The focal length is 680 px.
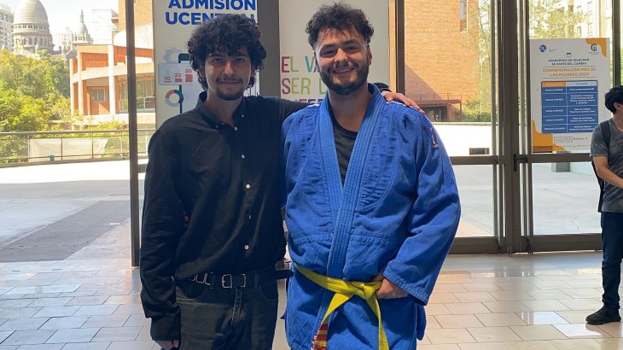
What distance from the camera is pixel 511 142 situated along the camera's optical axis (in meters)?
7.13

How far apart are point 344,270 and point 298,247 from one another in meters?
0.17

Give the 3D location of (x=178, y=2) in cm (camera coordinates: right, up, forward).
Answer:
(-124, 160, 632)

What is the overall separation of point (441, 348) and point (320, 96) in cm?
295

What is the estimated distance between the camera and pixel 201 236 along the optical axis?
2.12 meters

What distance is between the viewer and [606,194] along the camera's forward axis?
15.1 feet

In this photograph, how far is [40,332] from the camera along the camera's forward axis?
4696 millimetres

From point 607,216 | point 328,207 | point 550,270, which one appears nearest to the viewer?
point 328,207

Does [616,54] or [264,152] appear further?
[616,54]

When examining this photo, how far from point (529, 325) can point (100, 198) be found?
1080cm

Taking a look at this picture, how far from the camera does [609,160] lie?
180 inches

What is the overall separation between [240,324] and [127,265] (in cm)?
526

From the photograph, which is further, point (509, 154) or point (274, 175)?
point (509, 154)

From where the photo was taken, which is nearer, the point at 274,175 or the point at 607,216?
the point at 274,175

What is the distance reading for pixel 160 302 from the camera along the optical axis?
2068 millimetres

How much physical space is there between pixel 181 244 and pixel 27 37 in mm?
42425

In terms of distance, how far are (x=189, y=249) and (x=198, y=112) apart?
1.46 feet

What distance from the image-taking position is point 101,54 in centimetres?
3177

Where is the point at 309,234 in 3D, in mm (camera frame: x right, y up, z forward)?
(-6, -168, 1921)

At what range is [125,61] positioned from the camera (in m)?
6.93

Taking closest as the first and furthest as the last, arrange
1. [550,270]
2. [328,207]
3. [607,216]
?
[328,207] → [607,216] → [550,270]

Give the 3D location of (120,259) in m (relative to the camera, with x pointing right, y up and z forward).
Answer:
(-2.08, -0.93, 7.44)

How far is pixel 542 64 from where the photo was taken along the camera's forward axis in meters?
7.04
